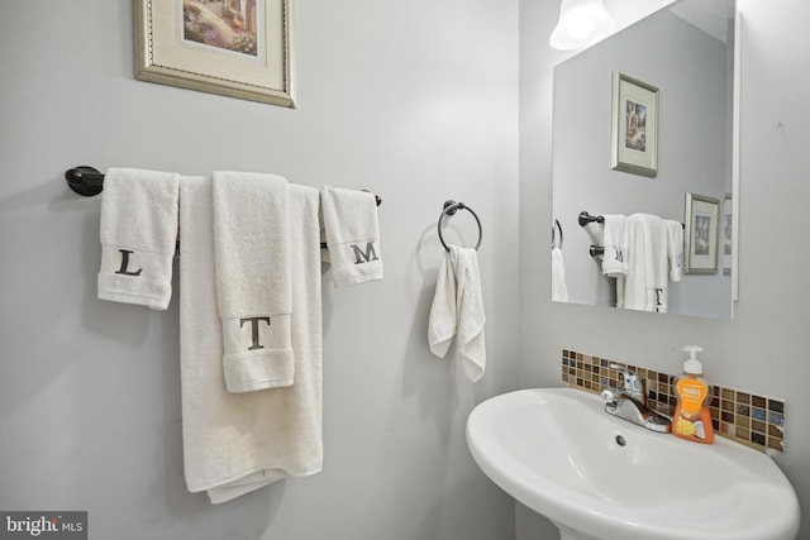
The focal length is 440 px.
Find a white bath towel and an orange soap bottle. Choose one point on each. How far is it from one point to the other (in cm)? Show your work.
White bath towel: pixel (248, 417), depth ≈ 86.8 cm
Orange soap bottle: pixel (692, 402), depth ≈ 92.8 cm
Gap in the image plane ≈ 91.0 cm
Depth gap = 92.8 − 86.8 = 6.0 cm
Straight-line distance = √(gap in the image plane² + depth gap²) = √(91.0² + 6.0²) = 91.2 cm
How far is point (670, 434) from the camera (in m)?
0.956
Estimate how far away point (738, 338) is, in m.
0.899
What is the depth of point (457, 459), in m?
1.252
